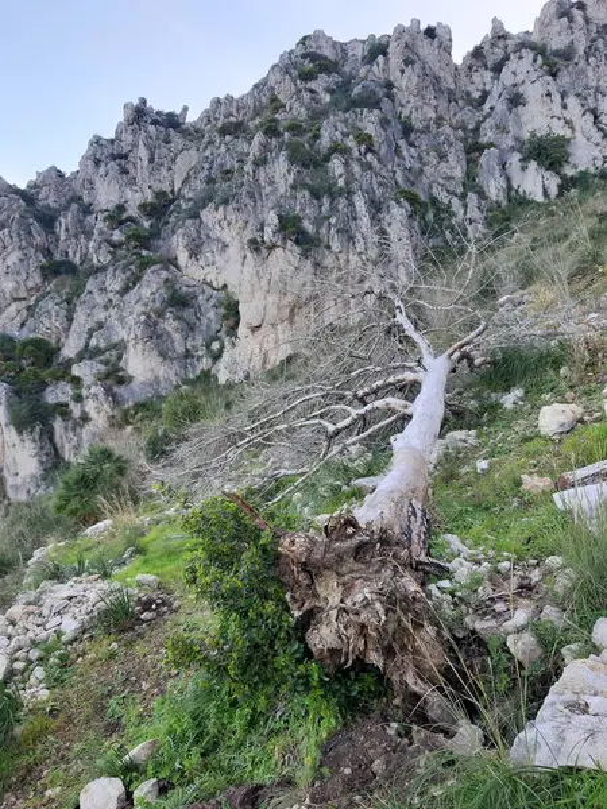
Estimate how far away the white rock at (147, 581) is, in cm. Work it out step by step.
Endpoints: (134, 578), (159, 585)
Real size ≈ 25.0 cm
Apparent size = √((159 − 134)² + (585 − 578)²) = 26 px
Focal length ≈ 490 px
Depth = focal length × real size / apparent size = 490 × 25.0 / 26 = 471.2 cm
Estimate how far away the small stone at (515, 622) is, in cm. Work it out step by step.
Endpoints: (530, 608), (505, 635)
Real size ≈ 16.8 cm
Apparent size = √((530 − 505)² + (635 − 608)²) = 37 px
Depth = focal length × real size / apparent size = 490 × 16.8 / 37 = 222.5 cm
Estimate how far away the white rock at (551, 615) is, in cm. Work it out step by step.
Endpoints: (540, 612), (565, 622)
Real size ≈ 12.0 cm
Apparent size = √((565 − 540)² + (622 − 612)²) = 27 px
Depth = focal length × real size / apparent size = 490 × 12.0 / 27 = 217.8 cm
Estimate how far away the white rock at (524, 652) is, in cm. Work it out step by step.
Endpoints: (508, 635), (528, 668)
Real size ≈ 16.2 cm
Apparent size = √((528 − 508)² + (668 − 635)²) = 39 px
Depth = focal length × real size / apparent size = 490 × 16.2 / 39 = 203.5 cm
